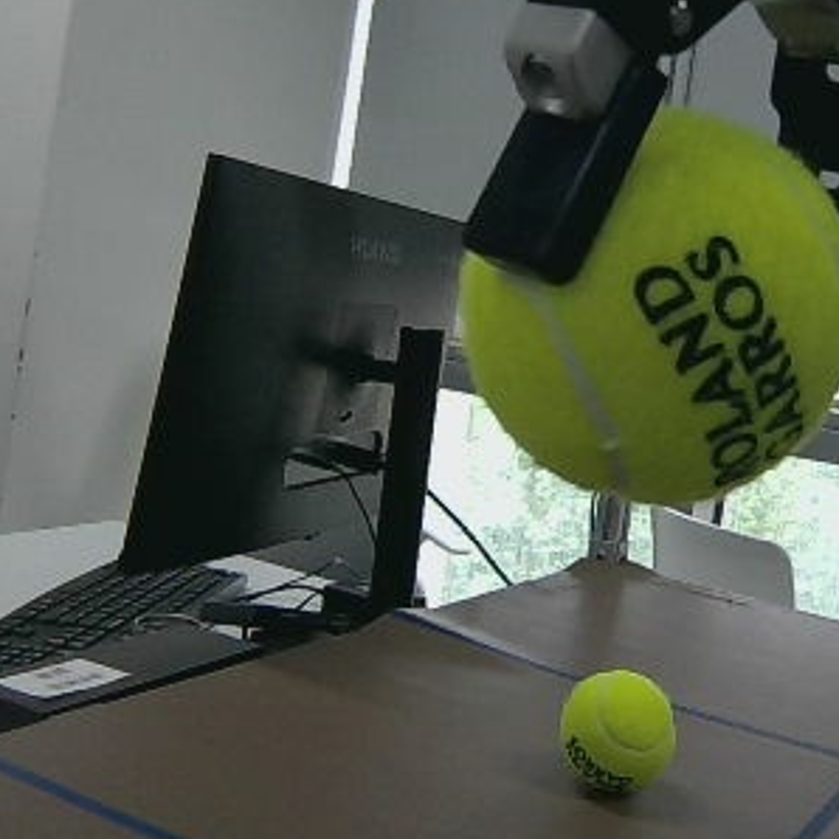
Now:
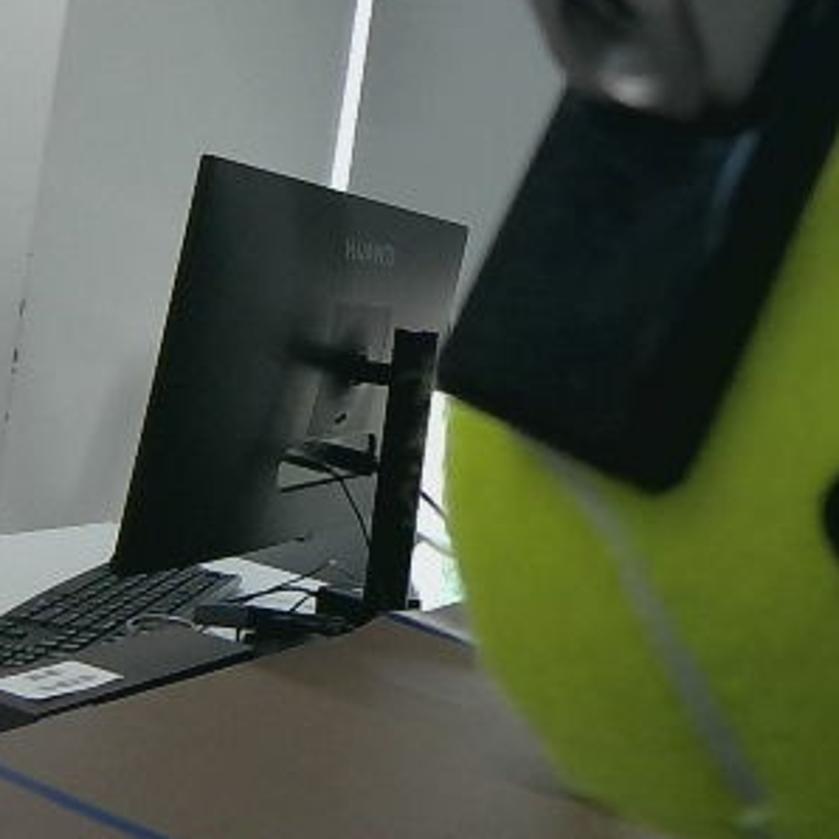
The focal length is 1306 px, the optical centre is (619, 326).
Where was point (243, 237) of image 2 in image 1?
[248, 236]
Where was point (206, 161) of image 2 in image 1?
[212, 161]
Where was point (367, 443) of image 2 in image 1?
[373, 441]
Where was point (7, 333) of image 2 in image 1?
[12, 332]
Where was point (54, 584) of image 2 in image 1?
[61, 582]
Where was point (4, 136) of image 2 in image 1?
[8, 136]
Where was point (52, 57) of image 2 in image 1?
[56, 57]
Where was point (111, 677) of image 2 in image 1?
[119, 675]
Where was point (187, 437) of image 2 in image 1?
[193, 436]
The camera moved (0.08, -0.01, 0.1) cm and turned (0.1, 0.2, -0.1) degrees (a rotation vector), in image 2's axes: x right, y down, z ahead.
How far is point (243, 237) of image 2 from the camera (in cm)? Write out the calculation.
In image 1: (248, 236)
Lens distortion: small
Without the rotation = (248, 236) rotated by (-0.1, -0.2, 0.1) degrees = (243, 238)
Shift in y = 238 - 237 = 1 px, too small to triangulate
Depth ~ 98.9 cm
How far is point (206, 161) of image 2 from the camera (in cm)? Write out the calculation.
In image 1: (212, 161)
Lens distortion: small
Without the rotation = (212, 161) rotated by (-0.1, -0.2, 0.1) degrees = (207, 162)
Shift in x = 207 - 206 = 1 px, too small to triangulate
Depth ~ 93.7 cm
